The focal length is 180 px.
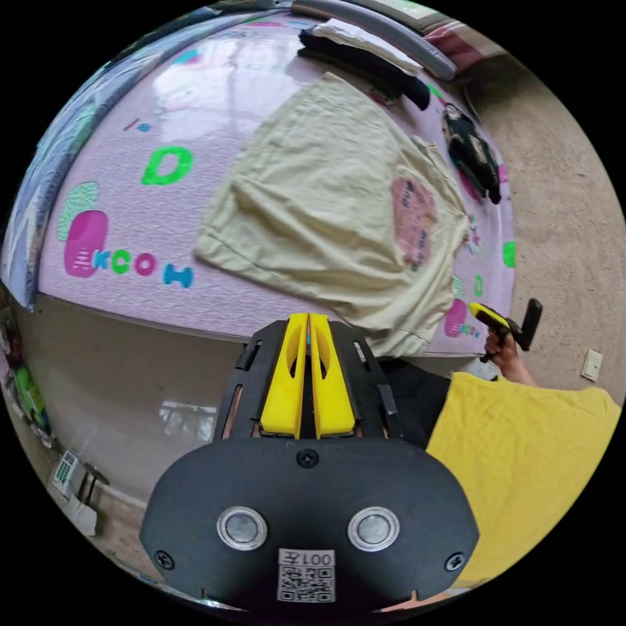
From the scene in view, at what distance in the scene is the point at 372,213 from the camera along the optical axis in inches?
11.66

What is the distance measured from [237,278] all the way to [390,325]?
0.935 feet

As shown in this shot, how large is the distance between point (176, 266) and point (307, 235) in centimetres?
20.2

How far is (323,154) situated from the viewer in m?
0.251

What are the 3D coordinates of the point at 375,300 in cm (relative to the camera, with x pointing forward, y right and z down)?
(34.3, 11.5, -3.4)

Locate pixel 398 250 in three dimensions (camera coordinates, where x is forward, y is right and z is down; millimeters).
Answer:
(337, 166, -140)

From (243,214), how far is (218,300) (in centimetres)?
13.2

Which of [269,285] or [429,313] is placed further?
[429,313]

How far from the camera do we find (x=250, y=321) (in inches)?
10.53

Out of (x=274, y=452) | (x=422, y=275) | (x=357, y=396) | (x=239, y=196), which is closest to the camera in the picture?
(x=274, y=452)

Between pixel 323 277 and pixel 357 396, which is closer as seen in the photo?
pixel 357 396

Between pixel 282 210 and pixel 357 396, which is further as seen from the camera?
pixel 282 210

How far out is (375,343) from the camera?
0.357 meters

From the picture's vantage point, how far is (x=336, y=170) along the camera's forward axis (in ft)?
0.864

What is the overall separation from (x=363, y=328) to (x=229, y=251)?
0.862ft

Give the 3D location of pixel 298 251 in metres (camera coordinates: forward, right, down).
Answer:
(0.265, -0.027, -0.102)

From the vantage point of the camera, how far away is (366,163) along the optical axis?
278mm

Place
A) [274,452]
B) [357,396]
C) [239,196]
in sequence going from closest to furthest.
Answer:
[274,452] < [357,396] < [239,196]

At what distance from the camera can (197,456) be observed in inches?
1.63

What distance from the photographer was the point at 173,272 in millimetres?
211

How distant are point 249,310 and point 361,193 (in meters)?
0.284

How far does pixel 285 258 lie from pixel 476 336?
84.3 cm

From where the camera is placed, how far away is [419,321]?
40.1cm
